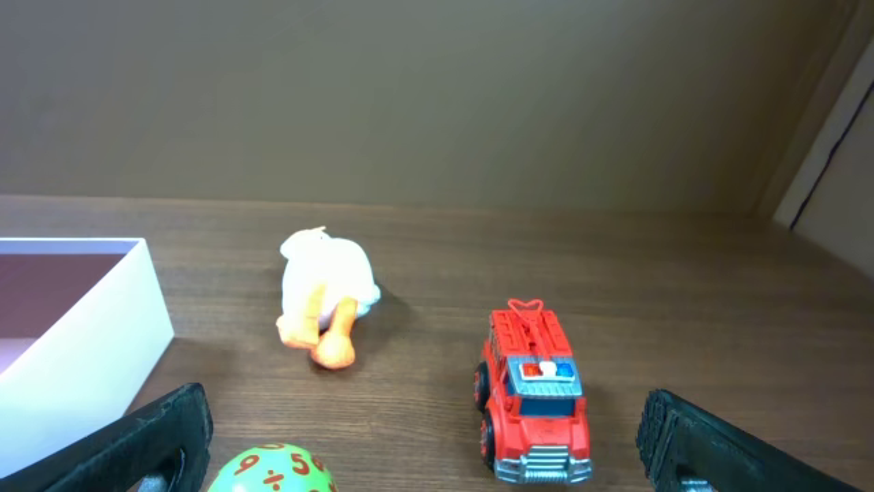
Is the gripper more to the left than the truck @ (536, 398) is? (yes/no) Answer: Yes
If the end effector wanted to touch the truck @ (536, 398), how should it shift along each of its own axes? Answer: 56 millimetres right, 107 millimetres down, 115 millimetres forward
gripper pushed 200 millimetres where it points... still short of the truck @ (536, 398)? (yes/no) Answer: No
